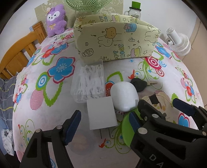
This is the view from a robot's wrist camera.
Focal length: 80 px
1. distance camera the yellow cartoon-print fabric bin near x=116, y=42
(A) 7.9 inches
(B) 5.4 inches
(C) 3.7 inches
(B) 5.4 inches
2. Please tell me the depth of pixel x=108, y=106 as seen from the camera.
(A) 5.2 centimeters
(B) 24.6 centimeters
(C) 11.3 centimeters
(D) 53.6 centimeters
(C) 11.3 centimeters
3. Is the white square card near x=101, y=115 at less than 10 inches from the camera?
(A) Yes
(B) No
(A) Yes
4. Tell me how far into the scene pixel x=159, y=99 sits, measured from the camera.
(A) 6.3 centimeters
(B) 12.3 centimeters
(B) 12.3 centimeters
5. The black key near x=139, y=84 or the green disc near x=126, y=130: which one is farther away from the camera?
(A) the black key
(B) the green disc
(A) the black key
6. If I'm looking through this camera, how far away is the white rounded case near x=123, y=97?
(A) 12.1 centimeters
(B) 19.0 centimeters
(A) 12.1 centimeters
